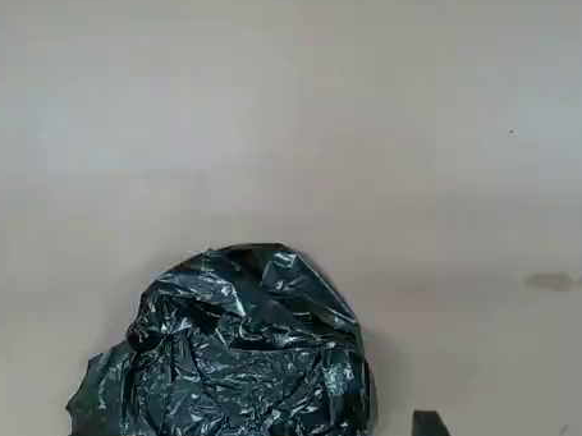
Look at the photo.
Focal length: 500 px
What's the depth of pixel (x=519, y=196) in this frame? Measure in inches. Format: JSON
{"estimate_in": 23.7}
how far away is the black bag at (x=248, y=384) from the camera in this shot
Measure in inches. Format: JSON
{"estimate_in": 24.5}
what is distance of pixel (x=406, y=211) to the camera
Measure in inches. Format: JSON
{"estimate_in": 23.9}
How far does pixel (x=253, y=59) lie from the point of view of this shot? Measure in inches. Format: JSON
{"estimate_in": 23.5}
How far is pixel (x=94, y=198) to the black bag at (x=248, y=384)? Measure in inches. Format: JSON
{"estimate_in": 12.0}
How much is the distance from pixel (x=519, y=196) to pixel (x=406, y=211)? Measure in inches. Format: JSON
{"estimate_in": 5.4}
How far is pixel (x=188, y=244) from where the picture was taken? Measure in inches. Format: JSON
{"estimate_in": 24.4}
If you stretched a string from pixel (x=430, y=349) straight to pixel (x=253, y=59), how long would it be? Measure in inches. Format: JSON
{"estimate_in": 16.5}
